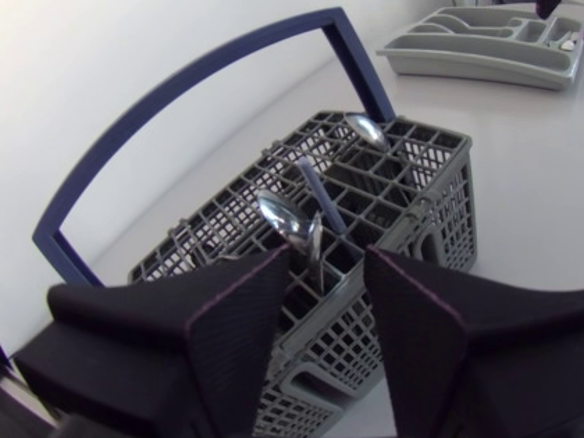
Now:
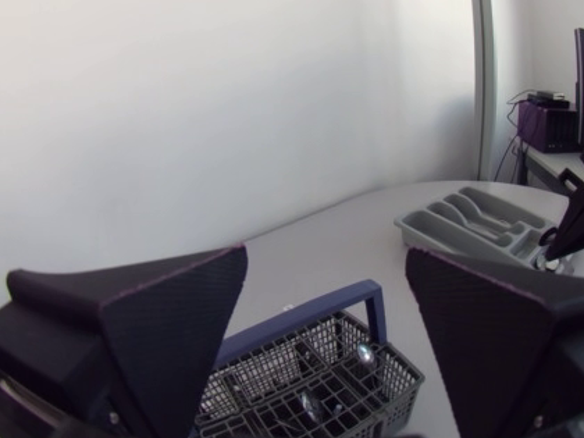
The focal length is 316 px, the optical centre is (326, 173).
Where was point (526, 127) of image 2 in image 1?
out of view
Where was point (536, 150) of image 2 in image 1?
out of view
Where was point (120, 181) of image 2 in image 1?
[75, 127]
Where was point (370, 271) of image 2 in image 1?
hidden
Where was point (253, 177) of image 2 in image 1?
hidden
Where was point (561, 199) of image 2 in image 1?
hidden
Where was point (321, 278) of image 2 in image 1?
hidden
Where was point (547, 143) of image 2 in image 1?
out of view
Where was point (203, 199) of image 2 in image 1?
[166, 111]
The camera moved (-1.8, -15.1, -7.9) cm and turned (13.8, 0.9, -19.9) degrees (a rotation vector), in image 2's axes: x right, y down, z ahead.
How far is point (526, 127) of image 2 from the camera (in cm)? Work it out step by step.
Same point in image 1: out of view, so can't triangulate
Estimated depth ≈ 124.0 cm
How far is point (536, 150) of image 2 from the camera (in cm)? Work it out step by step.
Same point in image 1: out of view, so can't triangulate
Estimated depth ≈ 118.1 cm
